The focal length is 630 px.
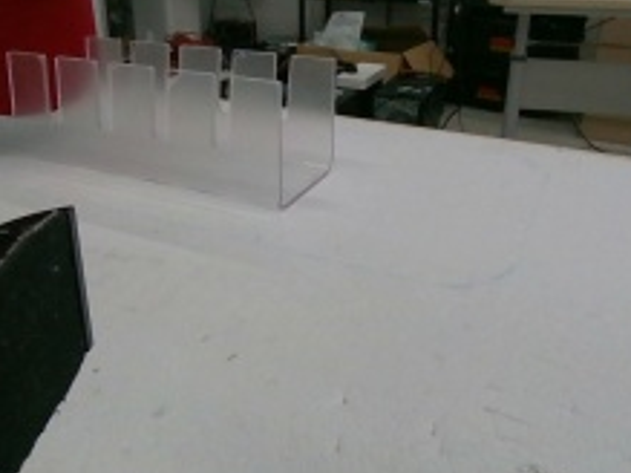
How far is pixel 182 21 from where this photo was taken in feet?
10.038

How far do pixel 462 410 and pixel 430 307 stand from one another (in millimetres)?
57

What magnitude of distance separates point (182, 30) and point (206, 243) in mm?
3039

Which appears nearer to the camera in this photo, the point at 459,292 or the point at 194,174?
the point at 459,292

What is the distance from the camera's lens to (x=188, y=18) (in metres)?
3.097

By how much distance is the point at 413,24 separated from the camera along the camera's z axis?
2.996 metres

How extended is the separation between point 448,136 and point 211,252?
0.214 metres

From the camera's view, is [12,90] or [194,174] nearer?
[194,174]

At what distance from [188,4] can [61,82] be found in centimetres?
295.8

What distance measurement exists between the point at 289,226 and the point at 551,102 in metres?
1.680

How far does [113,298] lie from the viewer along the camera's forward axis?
24.6cm

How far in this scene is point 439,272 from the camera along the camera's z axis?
0.873 feet

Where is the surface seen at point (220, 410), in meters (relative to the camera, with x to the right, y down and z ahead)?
(-0.029, 0.052, 0.191)

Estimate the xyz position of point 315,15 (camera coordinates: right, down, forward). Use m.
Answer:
(-0.001, -1.185, 3.314)

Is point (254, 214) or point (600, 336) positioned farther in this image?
point (254, 214)

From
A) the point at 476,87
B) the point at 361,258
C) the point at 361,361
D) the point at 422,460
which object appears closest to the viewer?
the point at 422,460

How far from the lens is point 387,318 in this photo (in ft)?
0.773

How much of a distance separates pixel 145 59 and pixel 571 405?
32.1cm

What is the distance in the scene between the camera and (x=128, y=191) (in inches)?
13.39

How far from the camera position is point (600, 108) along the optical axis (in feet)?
5.837

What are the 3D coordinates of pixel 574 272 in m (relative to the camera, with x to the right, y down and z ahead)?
(0.109, 0.015, 0.265)

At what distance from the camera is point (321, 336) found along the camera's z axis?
0.740ft

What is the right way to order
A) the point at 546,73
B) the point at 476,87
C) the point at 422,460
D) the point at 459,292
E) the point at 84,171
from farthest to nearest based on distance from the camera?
the point at 476,87 > the point at 546,73 > the point at 84,171 > the point at 459,292 > the point at 422,460
